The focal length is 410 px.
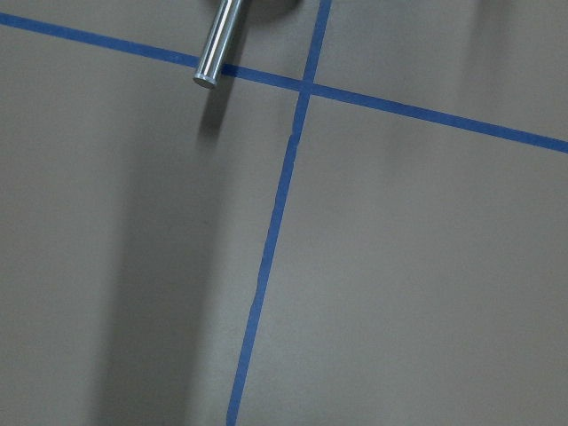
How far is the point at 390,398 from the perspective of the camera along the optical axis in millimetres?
383

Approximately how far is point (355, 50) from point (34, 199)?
319 mm

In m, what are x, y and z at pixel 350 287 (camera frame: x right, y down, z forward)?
(0.060, 0.070, 0.378)

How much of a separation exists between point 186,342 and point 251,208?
0.138m

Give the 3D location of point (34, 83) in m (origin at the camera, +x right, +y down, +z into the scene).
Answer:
(-0.224, -0.114, 0.366)

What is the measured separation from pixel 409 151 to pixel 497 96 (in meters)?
0.094

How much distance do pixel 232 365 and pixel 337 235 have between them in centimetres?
15.5

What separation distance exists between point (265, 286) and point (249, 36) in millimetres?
225

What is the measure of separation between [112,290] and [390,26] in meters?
0.348

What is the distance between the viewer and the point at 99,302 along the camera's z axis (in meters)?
0.376

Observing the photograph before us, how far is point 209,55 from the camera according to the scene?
313mm

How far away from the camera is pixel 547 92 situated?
1.220ft

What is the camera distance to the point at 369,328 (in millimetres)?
380

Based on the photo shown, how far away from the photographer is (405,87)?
370 millimetres

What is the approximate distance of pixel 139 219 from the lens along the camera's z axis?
0.373 metres

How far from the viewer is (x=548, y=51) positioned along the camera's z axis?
0.370 metres

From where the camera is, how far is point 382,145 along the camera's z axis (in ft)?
1.220

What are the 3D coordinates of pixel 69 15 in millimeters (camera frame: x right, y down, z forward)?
(-191, -174, 363)
